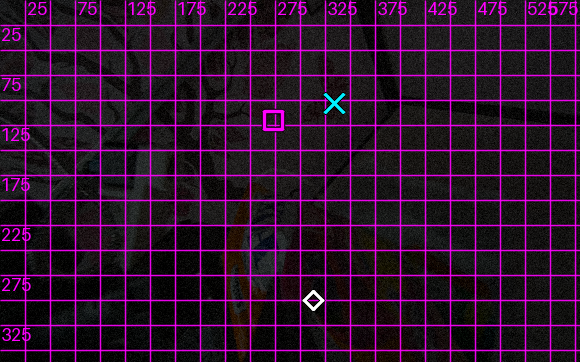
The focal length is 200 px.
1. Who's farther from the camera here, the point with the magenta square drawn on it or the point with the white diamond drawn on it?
That would be the point with the magenta square drawn on it.
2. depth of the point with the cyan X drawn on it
It's roughly 22.8in from the lens.
